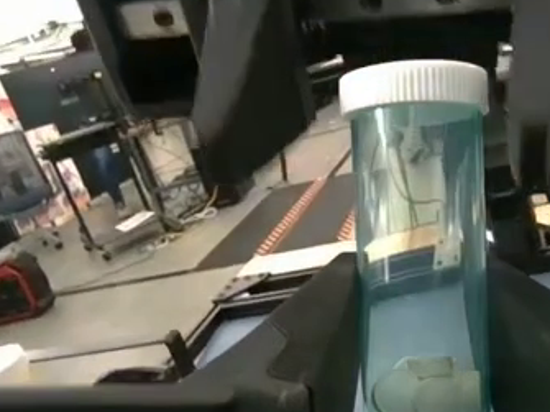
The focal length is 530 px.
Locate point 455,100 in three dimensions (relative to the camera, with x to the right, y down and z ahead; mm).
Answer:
(30, -18, 85)

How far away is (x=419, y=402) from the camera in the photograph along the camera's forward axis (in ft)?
0.270

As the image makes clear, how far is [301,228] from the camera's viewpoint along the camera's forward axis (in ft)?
10.928

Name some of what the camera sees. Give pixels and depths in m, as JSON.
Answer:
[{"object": "greenish bottle", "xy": [412, 253], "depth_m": 0.085}]

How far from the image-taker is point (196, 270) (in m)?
3.309

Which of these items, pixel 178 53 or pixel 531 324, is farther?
pixel 178 53

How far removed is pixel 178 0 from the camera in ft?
0.496

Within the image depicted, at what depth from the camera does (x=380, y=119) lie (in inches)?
3.46

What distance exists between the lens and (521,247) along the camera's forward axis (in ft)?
1.705

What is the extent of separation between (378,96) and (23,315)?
3.875 metres

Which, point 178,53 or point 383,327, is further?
point 178,53

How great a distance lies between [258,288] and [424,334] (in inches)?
24.76

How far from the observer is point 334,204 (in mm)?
3553

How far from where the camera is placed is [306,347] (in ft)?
0.222

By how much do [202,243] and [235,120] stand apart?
12.117ft

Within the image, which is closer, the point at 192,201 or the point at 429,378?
the point at 429,378

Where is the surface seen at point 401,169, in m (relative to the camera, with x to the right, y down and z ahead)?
(0.021, -0.006, 0.086)

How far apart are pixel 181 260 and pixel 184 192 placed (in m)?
0.967
